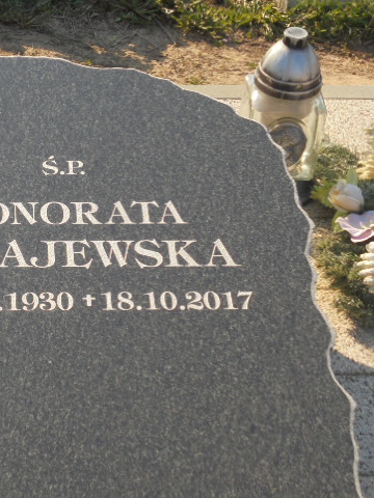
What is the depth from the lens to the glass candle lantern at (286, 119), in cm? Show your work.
Edge pixels: (300, 27), (300, 191)
Real span parallel to the image plane: about 27.3 cm
Span in pixels = 191 - 27 = 164 px
Focal length: about 1230 px
Depth = focal length * real span / span in pixels = 1230 * 27.3 / 164 = 204.8 cm
